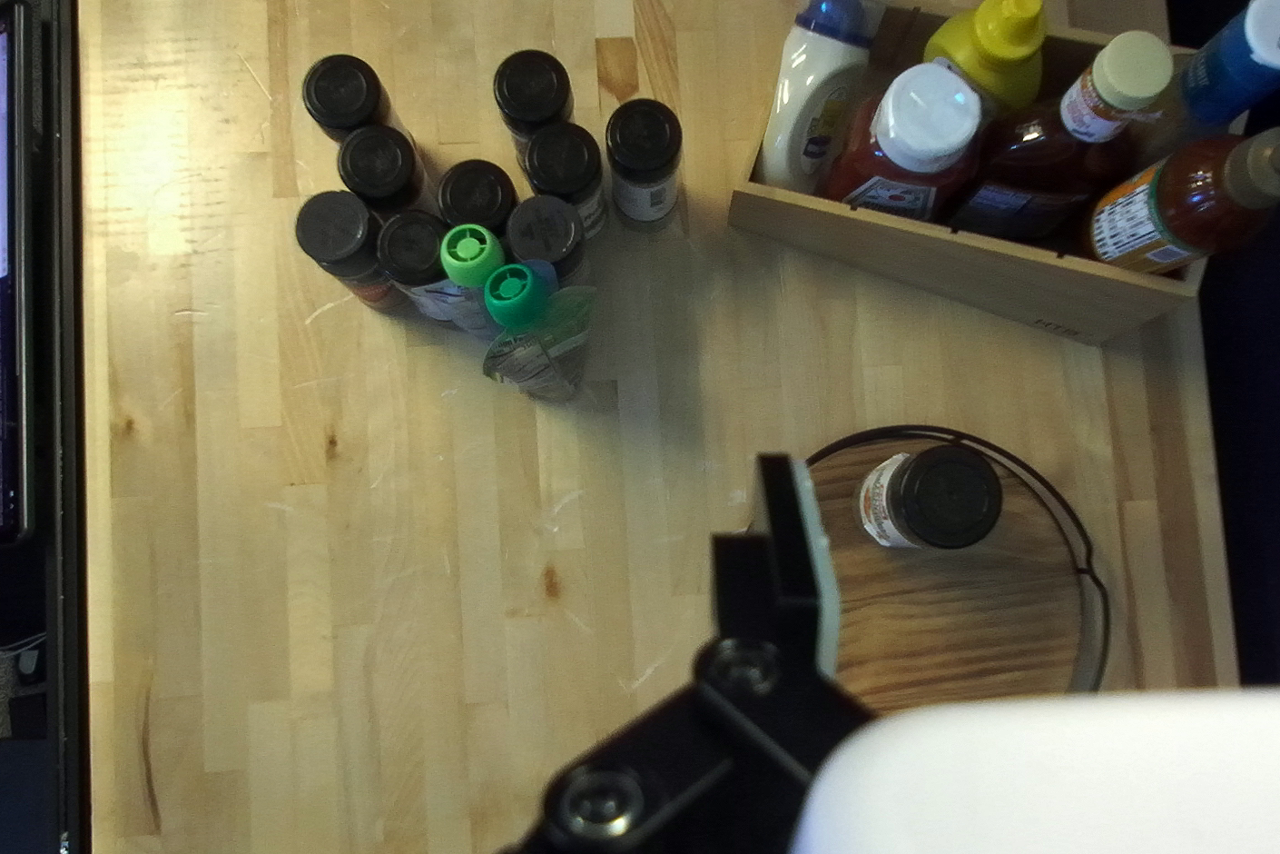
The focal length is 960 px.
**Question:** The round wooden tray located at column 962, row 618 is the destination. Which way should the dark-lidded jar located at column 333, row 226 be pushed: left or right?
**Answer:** right

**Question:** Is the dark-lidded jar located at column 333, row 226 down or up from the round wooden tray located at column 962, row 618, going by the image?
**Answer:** up

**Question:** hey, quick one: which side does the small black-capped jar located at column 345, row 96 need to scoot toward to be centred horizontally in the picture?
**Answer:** right

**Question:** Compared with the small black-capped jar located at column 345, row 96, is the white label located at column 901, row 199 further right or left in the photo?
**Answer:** right

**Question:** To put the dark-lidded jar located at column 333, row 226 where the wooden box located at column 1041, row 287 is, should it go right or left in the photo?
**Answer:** right

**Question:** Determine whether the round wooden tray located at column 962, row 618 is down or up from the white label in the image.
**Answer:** down

